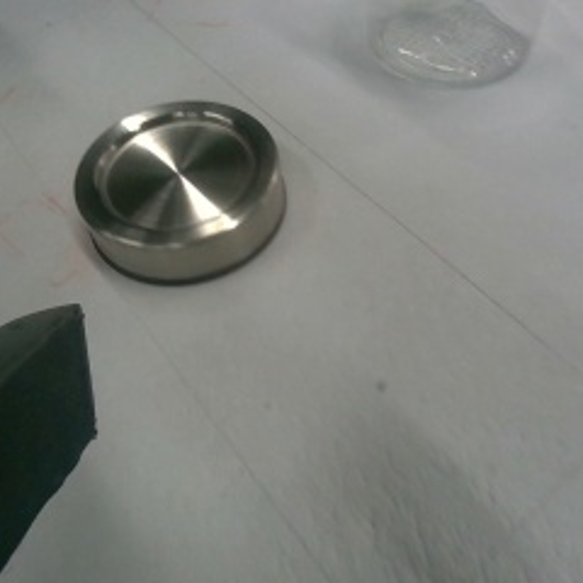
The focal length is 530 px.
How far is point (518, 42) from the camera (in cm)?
24.5
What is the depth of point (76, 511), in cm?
14.3
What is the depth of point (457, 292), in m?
0.173
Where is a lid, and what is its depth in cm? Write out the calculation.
Position in the image: (180, 190)
Opposite edges: (86, 224), (277, 160)
Apparent span = sqrt((277 - 86)^2 + (224 - 160)^2) = 201 px
Actual span: about 6.8 cm
Depth = focal length * actual span / apparent span = 530 * 6.8 / 201 = 17.9 cm
